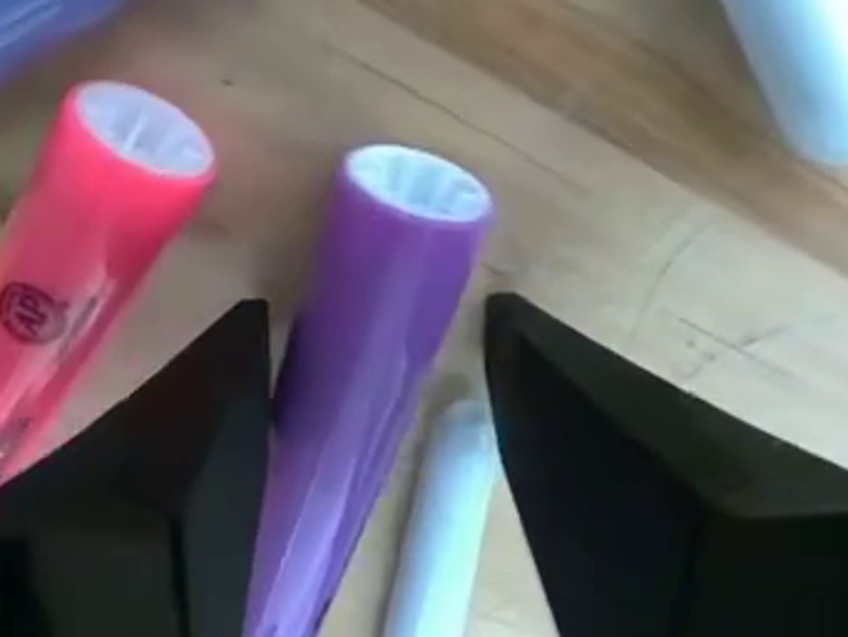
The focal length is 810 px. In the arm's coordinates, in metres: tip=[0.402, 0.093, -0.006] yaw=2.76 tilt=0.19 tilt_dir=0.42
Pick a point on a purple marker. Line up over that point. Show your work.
Purple marker: at (359, 359)
Going straight down, the gripper lands at: (393, 341)
Error right in the image ≈ -0.003 m
Error up in the image ≈ 0.010 m (as if seen from straight overhead; perspective puts the point's pixel below the landing spot)
Image right, in the arm's axes = (cos(yaw), sin(yaw)) = (cos(2.76), sin(2.76)) = (-0.928, 0.372)
Image up, in the arm's axes = (-sin(yaw), cos(yaw)) = (-0.372, -0.928)
Move = error right × image right + error up × image up = -0.003 × (-0.928, 0.372) + 0.010 × (-0.372, -0.928) = (-0.001, -0.010) m
New position = tip + move = (0.402, 0.093) + (-0.001, -0.010) = (0.401, 0.083) m
Length of the move = √((-0.001)² + (-0.010)²) = 0.010 m
Lined up to begin with (within 0.02 m)? 0.010 < 0.02, so yes
